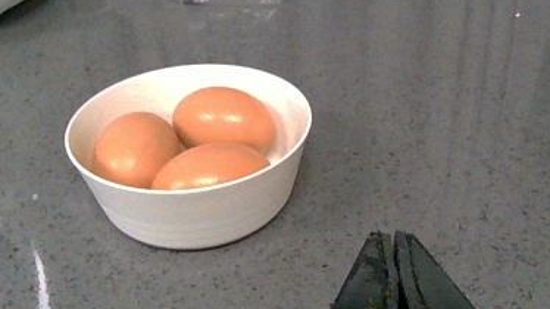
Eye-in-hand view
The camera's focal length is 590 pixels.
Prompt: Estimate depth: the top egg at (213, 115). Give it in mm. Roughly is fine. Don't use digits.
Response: three hundred nine millimetres

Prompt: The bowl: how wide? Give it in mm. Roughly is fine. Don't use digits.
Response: one hundred five millimetres

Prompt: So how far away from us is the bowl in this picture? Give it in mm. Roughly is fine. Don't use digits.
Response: two hundred fifty-two millimetres

